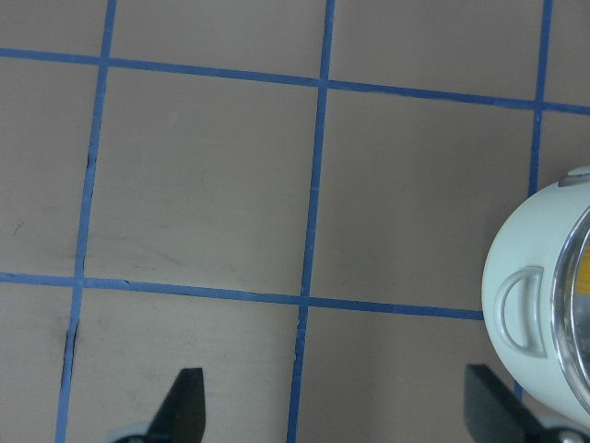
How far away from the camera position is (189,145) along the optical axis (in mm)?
462

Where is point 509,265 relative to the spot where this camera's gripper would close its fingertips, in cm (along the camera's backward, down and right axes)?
(-23.1, -1.8, 18.2)

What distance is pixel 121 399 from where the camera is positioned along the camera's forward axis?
1.464ft

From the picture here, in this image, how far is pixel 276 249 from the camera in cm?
46.0

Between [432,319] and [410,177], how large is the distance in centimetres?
15.6

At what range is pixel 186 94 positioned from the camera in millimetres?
465

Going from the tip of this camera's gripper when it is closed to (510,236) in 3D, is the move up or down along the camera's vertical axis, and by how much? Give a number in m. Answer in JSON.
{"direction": "up", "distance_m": 0.043}

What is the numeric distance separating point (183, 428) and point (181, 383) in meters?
0.015

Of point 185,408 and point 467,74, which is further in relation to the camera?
point 467,74

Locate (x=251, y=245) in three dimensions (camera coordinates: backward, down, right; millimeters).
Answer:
(-459, 26, -51)

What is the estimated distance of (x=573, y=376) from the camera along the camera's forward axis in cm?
32.6

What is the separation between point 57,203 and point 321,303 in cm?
30.1

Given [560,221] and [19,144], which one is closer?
[560,221]

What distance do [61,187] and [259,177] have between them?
21.2cm

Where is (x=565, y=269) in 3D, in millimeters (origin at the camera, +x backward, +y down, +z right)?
(-332, 38, 208)

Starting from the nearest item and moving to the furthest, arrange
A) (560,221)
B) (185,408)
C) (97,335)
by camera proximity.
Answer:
(185,408)
(560,221)
(97,335)

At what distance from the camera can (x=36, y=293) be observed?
44.9 centimetres

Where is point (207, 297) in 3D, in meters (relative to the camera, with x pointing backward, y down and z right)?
(-0.455, 0.082, -0.097)

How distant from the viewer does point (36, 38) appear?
0.463 m

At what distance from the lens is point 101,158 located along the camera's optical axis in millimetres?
458

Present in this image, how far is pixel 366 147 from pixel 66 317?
368mm

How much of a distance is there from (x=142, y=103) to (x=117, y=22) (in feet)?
0.312

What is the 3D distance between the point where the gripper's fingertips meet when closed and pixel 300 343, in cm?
30.4

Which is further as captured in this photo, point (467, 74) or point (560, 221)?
point (467, 74)

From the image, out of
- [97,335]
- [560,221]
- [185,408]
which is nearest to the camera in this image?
[185,408]

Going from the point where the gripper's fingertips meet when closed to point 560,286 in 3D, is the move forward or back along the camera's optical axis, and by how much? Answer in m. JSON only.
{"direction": "forward", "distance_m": 0.171}

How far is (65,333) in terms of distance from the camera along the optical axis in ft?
1.469
